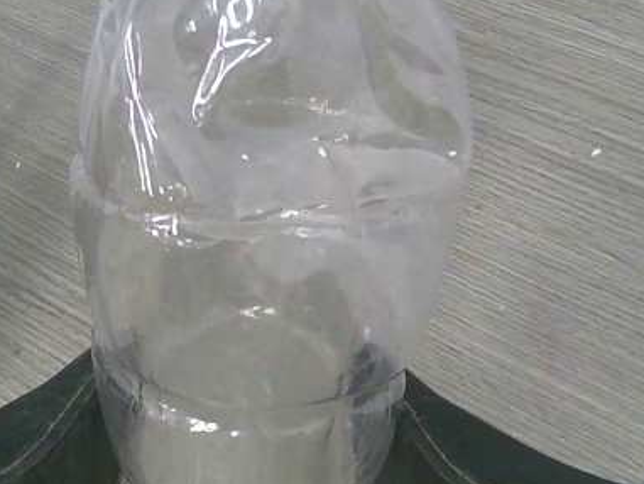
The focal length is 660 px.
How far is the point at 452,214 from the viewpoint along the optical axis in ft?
0.88

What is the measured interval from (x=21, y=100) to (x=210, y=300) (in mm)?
234

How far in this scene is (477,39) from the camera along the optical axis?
0.954 ft

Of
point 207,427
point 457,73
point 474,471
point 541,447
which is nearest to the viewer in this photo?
point 474,471

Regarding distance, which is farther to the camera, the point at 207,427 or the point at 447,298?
the point at 447,298

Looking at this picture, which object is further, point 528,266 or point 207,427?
point 528,266

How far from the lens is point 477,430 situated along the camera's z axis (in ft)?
0.31

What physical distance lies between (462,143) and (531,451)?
0.20 m

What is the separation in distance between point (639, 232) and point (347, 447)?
184mm

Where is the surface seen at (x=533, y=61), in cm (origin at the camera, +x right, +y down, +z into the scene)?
(8.6, -7.4, 28.5)

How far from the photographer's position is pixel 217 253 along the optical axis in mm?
128

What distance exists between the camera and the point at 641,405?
24.0 centimetres

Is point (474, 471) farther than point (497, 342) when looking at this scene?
No

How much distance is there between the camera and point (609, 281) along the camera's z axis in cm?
25.4

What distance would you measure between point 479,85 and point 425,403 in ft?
0.68

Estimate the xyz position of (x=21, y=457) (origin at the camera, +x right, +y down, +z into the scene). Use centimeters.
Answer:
(-3.7, 2.7, 7.7)

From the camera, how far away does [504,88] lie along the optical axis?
0.927ft

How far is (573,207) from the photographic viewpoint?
0.868 ft

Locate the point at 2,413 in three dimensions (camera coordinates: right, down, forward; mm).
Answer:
(-48, 26, 93)

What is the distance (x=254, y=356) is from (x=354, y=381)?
19 mm

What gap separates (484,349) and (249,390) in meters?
0.15

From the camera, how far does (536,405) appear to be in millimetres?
244

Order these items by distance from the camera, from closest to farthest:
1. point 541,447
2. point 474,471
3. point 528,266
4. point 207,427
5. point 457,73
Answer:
1. point 474,471
2. point 207,427
3. point 541,447
4. point 528,266
5. point 457,73
